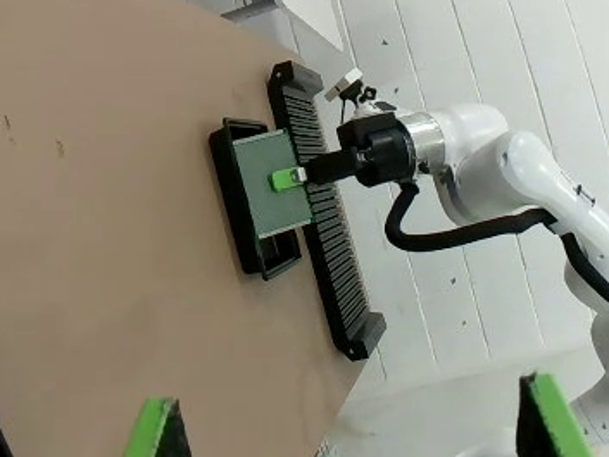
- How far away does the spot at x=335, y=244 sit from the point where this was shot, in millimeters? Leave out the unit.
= 1023
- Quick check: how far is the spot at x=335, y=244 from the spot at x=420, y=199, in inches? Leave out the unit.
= 43.5
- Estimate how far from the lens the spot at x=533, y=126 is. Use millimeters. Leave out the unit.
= 1979
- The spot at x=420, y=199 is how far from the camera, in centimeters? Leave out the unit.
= 206.8
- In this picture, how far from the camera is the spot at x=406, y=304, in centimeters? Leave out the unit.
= 212.6
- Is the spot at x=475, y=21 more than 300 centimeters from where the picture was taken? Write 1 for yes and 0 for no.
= 0
